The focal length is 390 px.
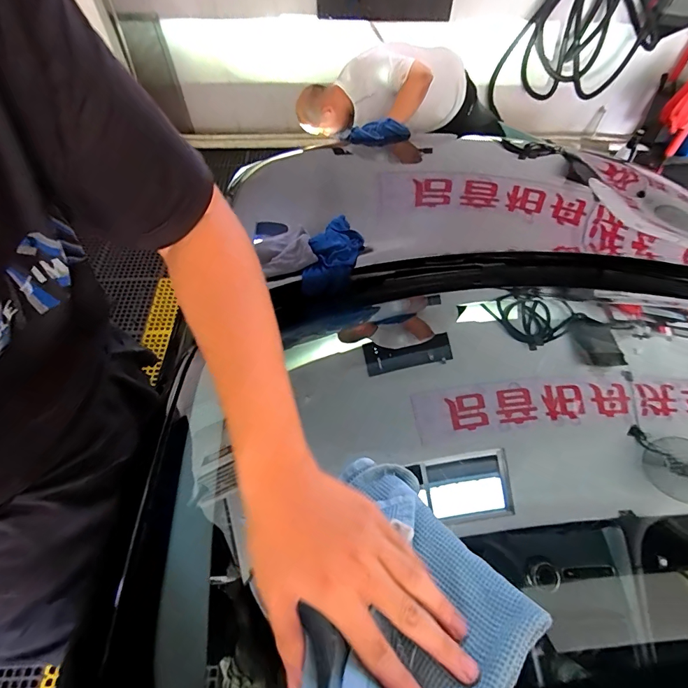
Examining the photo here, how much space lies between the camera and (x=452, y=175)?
1.839m

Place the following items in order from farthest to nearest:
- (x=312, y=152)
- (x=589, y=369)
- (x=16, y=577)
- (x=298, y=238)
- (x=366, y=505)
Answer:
1. (x=312, y=152)
2. (x=589, y=369)
3. (x=298, y=238)
4. (x=16, y=577)
5. (x=366, y=505)

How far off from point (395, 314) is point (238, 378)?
94.9 centimetres

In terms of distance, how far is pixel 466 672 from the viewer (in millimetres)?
244

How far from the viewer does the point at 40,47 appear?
21.7 cm

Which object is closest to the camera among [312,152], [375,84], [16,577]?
[16,577]

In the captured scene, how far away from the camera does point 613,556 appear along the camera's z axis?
2.637ft

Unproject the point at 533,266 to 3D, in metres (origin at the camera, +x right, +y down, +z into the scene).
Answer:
(0.503, -0.207, 1.045)

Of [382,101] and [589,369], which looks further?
[382,101]

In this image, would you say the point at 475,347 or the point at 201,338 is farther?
the point at 475,347

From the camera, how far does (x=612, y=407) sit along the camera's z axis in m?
1.187

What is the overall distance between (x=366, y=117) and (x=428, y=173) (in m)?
0.389

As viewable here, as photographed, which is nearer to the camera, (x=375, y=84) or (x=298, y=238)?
(x=298, y=238)

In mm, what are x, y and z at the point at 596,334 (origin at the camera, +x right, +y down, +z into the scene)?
(745, -28, 1157)

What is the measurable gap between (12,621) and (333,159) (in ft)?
5.693

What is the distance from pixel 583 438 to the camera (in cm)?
122.5

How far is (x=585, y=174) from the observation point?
1.392 meters

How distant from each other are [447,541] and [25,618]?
19.24 inches

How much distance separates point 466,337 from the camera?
1433 millimetres

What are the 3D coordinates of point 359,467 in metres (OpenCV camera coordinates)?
(0.015, 0.119, 0.377)

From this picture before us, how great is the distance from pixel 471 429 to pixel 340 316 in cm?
73.9

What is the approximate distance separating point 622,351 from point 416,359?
0.678m

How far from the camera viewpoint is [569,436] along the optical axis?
1.248 m
